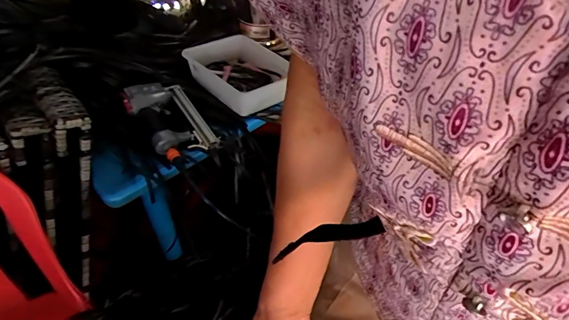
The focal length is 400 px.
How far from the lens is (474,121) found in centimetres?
13.8

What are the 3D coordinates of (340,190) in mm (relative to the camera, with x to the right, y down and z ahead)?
(52, 28, 369)

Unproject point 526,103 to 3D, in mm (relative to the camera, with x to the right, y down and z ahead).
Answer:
(77, -18, 128)

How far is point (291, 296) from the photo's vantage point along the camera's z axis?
39.3cm

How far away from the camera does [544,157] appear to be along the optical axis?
0.410 ft

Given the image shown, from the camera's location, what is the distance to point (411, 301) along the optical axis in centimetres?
32.2

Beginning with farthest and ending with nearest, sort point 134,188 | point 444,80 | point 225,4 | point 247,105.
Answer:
point 225,4 → point 247,105 → point 134,188 → point 444,80

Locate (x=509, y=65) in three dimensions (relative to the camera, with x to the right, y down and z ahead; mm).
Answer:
(71, -30, 126)

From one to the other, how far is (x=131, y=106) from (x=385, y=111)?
0.882 meters

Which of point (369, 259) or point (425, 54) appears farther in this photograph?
point (369, 259)

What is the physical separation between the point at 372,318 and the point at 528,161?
472 millimetres

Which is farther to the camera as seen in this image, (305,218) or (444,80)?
(305,218)

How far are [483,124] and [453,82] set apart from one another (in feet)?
0.057

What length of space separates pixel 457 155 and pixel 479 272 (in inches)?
2.39

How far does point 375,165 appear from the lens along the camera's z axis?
7.22 inches

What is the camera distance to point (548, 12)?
0.116m

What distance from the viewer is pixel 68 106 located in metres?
0.780

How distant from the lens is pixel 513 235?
0.146m

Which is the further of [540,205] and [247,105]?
[247,105]

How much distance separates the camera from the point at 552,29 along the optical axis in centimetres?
11.6

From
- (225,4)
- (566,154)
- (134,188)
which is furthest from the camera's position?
(225,4)

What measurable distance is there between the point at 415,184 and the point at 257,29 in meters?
1.102

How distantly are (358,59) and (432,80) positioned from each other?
0.032 metres
